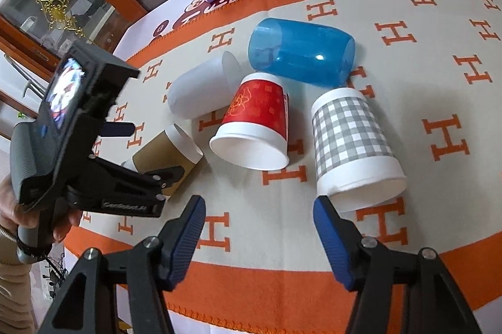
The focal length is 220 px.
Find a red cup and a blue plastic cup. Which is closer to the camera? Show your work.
Red cup: at (255, 125), depth ≈ 17.2 cm
Blue plastic cup: at (301, 53), depth ≈ 19.9 cm
Depths: 17.2 < 19.9
Closer: red cup
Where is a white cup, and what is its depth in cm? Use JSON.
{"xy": [201, 89], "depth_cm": 23.6}
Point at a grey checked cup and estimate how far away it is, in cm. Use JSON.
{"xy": [354, 142], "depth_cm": 13.3}
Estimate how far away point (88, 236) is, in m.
0.320
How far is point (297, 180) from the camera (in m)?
0.206
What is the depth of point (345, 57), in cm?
18.7
